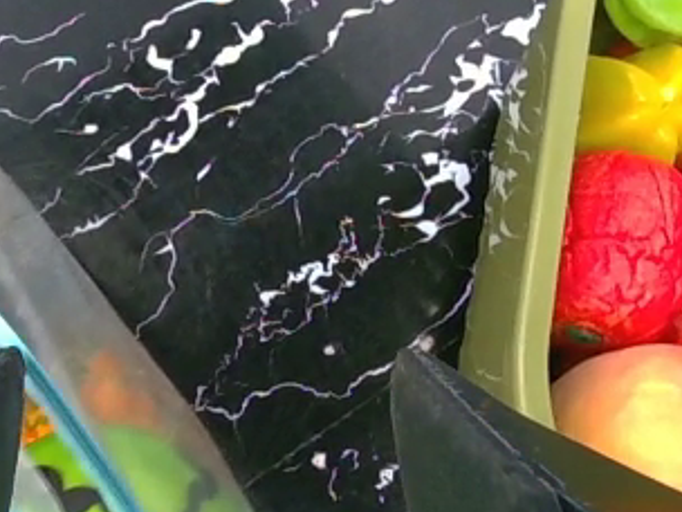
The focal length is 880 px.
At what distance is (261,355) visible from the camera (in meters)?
0.40

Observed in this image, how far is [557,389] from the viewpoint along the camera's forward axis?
0.954 ft

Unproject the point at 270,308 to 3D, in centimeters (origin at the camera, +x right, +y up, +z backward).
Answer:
(-3.3, -2.4, -40.2)

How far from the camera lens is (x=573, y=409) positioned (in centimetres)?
27.6

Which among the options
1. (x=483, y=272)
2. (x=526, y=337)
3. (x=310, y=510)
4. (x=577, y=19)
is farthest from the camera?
(x=310, y=510)

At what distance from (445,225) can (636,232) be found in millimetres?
136

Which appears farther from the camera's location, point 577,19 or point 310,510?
point 310,510

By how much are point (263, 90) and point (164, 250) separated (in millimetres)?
92

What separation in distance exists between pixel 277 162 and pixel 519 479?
0.34 metres

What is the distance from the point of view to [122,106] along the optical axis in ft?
1.37

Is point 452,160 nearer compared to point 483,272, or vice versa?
point 483,272

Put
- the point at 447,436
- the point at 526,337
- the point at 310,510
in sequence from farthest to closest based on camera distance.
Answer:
the point at 310,510, the point at 526,337, the point at 447,436

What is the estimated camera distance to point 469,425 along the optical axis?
0.361 feet

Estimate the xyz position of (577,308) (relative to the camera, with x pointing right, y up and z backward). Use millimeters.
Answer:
(74, -17, -292)

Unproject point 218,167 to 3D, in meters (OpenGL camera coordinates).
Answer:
(-0.058, 0.042, -0.415)

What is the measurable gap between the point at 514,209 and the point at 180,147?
0.18 m

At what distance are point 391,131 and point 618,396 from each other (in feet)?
0.65

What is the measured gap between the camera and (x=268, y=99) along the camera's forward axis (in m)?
0.42

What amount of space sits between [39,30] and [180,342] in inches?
6.79

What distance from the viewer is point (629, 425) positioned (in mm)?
259

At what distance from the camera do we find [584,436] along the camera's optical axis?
0.27 metres

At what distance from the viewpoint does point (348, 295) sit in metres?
0.41

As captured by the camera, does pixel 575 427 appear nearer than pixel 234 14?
Yes
